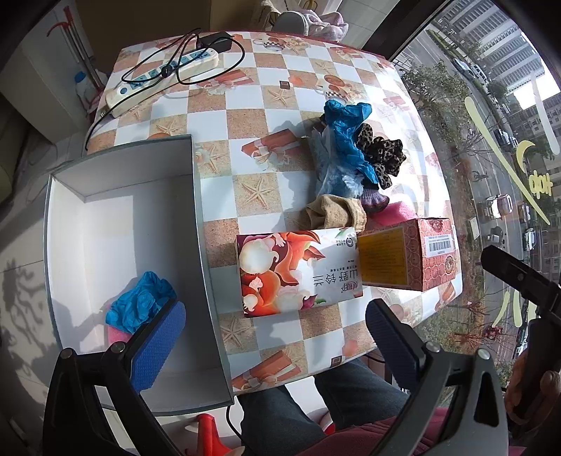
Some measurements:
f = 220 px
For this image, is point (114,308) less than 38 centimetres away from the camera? yep
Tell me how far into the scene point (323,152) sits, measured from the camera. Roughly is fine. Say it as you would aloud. thirty centimetres
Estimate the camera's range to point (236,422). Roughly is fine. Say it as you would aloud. seventy-four centimetres
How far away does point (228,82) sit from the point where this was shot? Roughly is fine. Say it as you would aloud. thirty-two centimetres
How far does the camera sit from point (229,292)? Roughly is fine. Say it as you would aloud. twenty-eight centimetres
